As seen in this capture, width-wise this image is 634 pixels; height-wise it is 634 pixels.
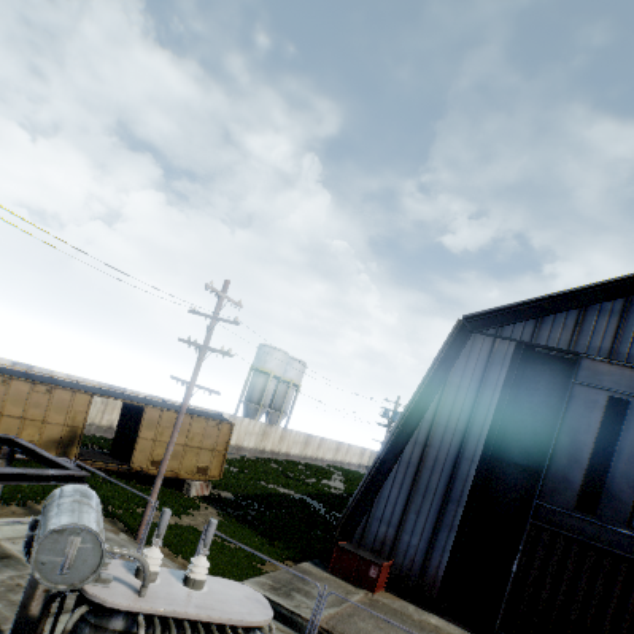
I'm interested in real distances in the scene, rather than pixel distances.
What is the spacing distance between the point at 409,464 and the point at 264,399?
45186 mm

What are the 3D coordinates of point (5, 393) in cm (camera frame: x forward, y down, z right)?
(2058, 334, -1311)

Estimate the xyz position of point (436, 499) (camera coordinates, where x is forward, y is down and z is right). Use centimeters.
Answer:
(1884, 712, 455)

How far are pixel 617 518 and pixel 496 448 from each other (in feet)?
14.4

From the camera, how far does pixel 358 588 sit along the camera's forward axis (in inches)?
684

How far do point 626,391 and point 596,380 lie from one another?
37.9 inches

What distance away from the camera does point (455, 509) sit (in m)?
18.5

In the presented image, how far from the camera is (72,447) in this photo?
2206 centimetres

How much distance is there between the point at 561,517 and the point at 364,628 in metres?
7.96

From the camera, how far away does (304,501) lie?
3399 centimetres

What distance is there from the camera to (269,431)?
53.2 meters

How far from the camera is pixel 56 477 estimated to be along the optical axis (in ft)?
27.0

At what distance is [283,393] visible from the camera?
6838 cm

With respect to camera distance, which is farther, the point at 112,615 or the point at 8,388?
the point at 8,388

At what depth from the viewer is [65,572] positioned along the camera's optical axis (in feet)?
18.0

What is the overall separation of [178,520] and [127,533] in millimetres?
3810

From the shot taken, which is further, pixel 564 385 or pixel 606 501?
pixel 564 385

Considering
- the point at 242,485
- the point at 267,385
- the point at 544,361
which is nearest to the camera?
the point at 544,361

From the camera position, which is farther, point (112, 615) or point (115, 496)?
point (115, 496)

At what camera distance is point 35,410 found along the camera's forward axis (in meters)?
21.2

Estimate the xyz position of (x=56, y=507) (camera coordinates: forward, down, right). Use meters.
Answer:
(6.15, 2.50, -3.37)

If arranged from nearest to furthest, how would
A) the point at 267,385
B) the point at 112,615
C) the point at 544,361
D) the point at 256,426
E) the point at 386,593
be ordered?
the point at 112,615 < the point at 386,593 < the point at 544,361 < the point at 256,426 < the point at 267,385

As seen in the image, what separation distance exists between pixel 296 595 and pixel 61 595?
10321 mm
